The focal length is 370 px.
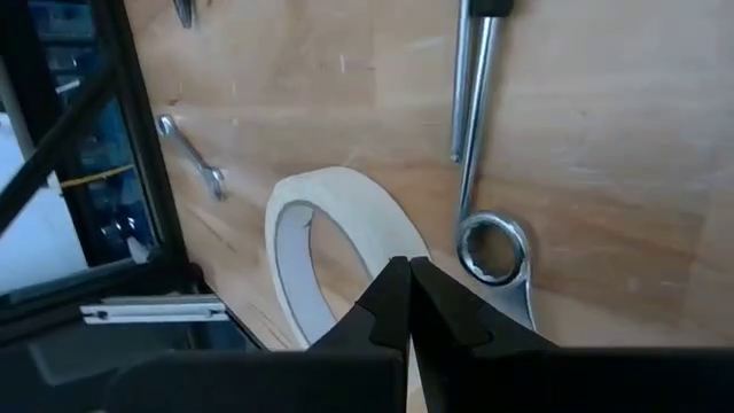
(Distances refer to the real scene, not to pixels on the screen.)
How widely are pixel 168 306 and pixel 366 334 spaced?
0.368 m

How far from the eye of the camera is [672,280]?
0.061 m

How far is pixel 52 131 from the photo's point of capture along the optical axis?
350mm

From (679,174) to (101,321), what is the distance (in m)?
0.458

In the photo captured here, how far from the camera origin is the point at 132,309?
0.363 m

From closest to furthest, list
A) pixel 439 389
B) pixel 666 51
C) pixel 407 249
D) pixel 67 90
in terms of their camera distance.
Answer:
pixel 666 51 < pixel 439 389 < pixel 407 249 < pixel 67 90

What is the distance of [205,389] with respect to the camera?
0.035 metres

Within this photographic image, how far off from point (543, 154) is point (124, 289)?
0.459 metres

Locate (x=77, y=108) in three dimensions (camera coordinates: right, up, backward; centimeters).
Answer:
(-28.9, 9.8, -35.7)

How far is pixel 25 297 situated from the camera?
36.0 cm

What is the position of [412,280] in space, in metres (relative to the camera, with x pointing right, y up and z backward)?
(0.009, -0.017, -0.089)

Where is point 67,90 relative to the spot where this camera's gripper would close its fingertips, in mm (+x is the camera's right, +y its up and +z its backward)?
(-308, 134, -246)

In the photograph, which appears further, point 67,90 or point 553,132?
point 67,90

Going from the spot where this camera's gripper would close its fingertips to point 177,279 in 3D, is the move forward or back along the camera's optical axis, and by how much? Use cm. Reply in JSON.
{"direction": "forward", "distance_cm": 30.2}

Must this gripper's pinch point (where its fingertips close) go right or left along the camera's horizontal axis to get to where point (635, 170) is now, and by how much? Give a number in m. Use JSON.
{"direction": "right", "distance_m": 0.032}

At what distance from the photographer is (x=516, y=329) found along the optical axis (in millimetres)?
63

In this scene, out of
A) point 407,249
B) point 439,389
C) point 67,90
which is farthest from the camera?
point 67,90

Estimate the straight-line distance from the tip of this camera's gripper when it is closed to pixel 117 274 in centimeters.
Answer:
41.8

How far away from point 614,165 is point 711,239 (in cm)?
1.7

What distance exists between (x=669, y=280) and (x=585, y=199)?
1.8 centimetres

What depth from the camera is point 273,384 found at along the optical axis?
0.035 m

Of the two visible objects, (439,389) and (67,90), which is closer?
(439,389)

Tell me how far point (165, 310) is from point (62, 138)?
7.78 inches

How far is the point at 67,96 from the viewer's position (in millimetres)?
356

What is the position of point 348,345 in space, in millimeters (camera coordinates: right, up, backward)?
(-4, -22, -58)

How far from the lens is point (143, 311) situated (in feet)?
1.185
